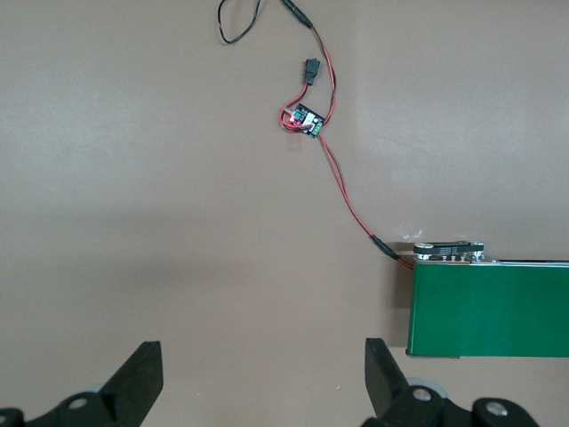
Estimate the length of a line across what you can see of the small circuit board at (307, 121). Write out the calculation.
Actual span ≈ 4.7 cm
Endpoints: (294, 113), (319, 129)
Apparent span = √((319 − 294)² + (129 − 113)²) = 30 px
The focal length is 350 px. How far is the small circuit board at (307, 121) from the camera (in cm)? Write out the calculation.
Distance from the camera = focal length × actual span / apparent span = 350 × 4.7 / 30 = 54.8 cm
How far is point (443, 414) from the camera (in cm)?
9.8
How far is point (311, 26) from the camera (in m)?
0.529
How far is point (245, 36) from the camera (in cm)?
53.2
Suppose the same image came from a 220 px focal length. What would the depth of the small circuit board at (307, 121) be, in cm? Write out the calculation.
Distance from the camera = focal length × actual span / apparent span = 220 × 4.7 / 30 = 34.5 cm
